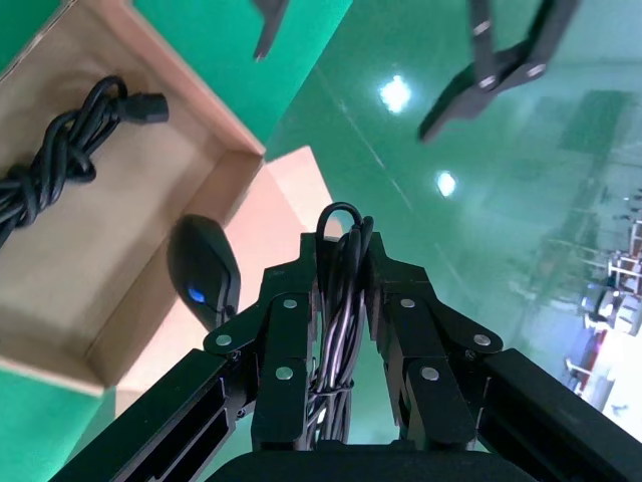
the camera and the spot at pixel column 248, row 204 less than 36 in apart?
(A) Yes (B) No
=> A
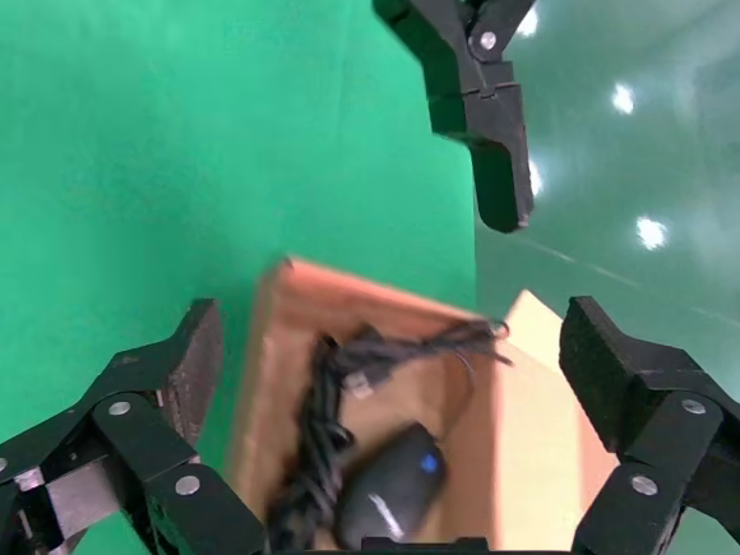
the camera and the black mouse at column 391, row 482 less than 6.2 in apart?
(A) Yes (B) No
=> B
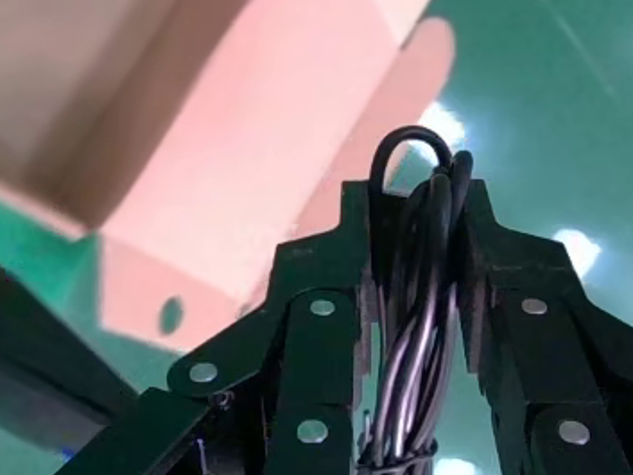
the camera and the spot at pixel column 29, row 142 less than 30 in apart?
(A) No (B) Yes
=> B
